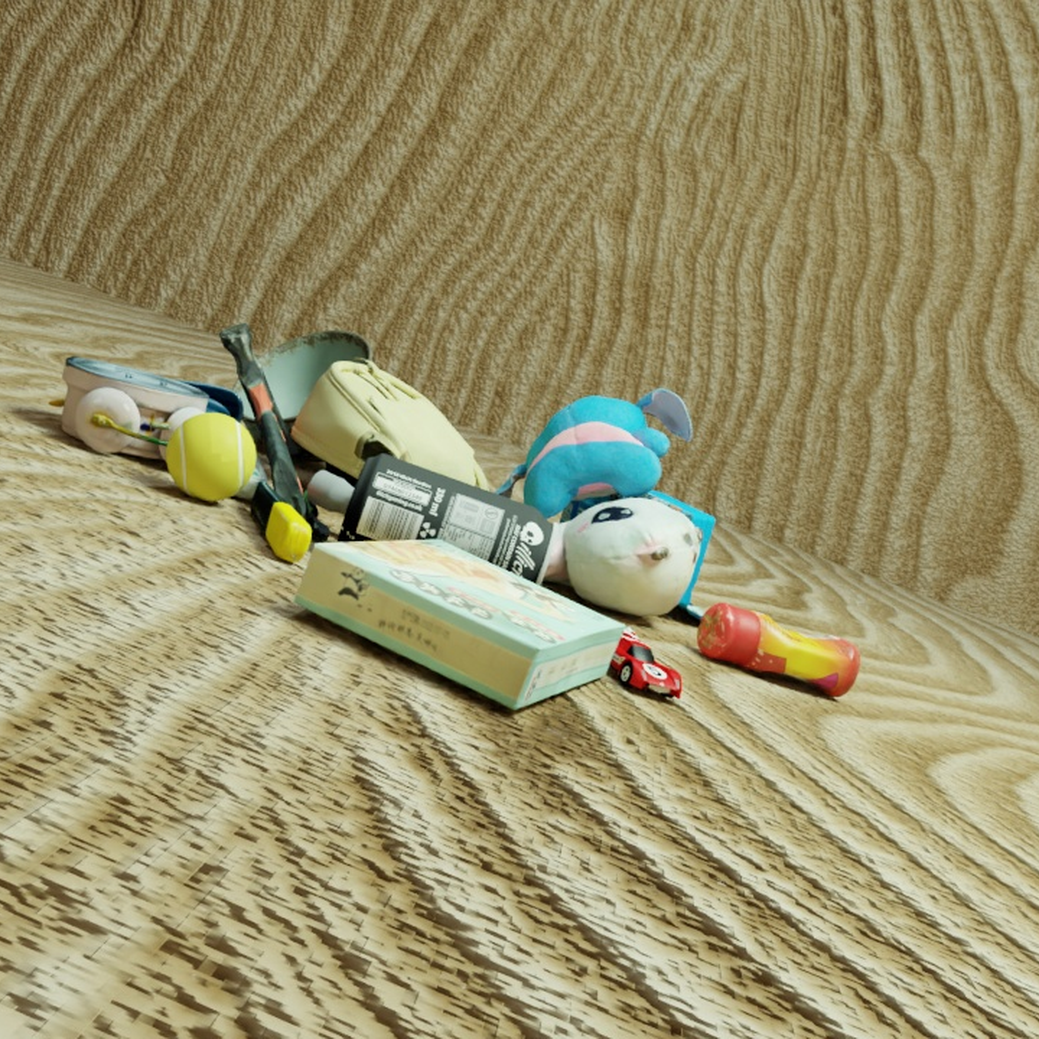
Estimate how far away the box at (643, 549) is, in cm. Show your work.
Edge pixels: (563, 546), (706, 546)
True span parallel to the image plane ≈ 14.4 cm
Span in the image = 706 - 563 = 143 px
Focal length ≈ 1320 px
Distance from the camera = focal length · true span / span in the image = 1320 · 14.4 / 143 = 132.9 cm
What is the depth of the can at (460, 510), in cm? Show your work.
Edge pixels: (352, 492), (551, 540)
True span parallel to the image plane ≈ 14.8 cm
Span in the image = √((551 - 352)² + (540 - 492)²) = 205 px
Distance from the camera = focal length · true span / span in the image = 1320 · 14.8 / 205 = 95.3 cm
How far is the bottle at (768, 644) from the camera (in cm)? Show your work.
Edge pixels: (699, 623), (858, 673)
True span parallel to the image plane ≈ 14.0 cm
Span in the image = √((858 - 699)² + (673 - 623)²) = 167 px
Distance from the camera = focal length · true span / span in the image = 1320 · 14.0 / 167 = 110.7 cm
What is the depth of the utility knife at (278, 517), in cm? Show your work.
Edge pixels: (251, 497), (307, 553)
True span parallel to the image plane ≈ 5.6 cm
Span in the image = √((307 - 251)² + (553 - 497)²) = 79 px
Distance from the camera = focal length · true span / span in the image = 1320 · 5.6 / 79 = 93.6 cm
